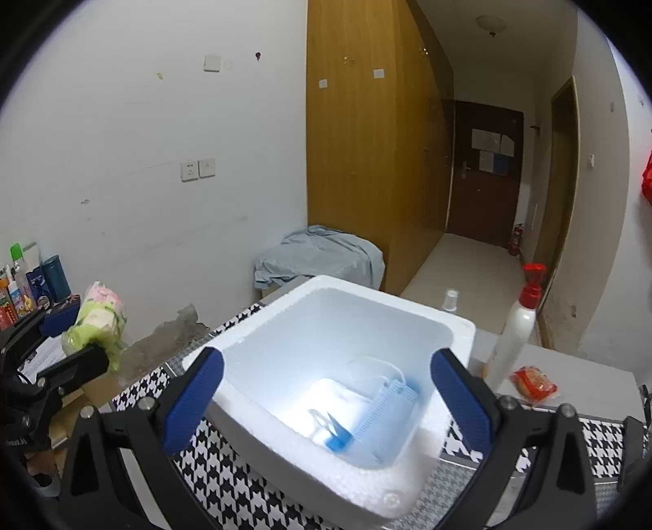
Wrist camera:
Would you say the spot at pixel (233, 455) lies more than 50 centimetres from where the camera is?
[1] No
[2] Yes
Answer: [1]
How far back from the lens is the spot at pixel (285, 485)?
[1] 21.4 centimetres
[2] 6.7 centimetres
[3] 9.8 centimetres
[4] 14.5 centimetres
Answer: [4]
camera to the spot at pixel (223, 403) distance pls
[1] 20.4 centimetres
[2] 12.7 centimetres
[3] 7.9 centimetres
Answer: [2]
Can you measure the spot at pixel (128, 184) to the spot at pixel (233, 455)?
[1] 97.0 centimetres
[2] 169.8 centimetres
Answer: [1]
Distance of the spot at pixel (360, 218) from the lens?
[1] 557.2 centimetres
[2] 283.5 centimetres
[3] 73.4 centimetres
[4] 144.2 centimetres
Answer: [4]
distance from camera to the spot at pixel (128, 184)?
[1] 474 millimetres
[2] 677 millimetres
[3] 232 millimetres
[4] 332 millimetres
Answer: [2]
